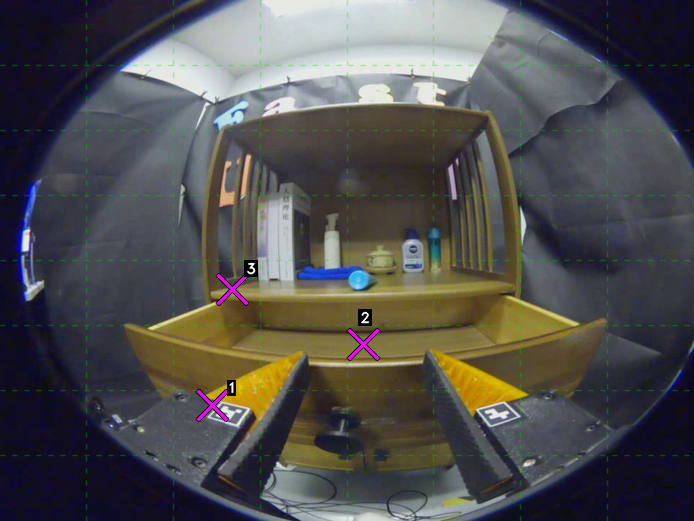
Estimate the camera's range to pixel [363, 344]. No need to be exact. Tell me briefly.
Approximately 39 cm.
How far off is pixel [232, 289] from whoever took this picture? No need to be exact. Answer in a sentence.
That's 41 cm.
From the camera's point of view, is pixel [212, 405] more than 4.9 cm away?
Yes.
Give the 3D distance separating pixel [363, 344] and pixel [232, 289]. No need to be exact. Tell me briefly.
Looks like 28 cm.
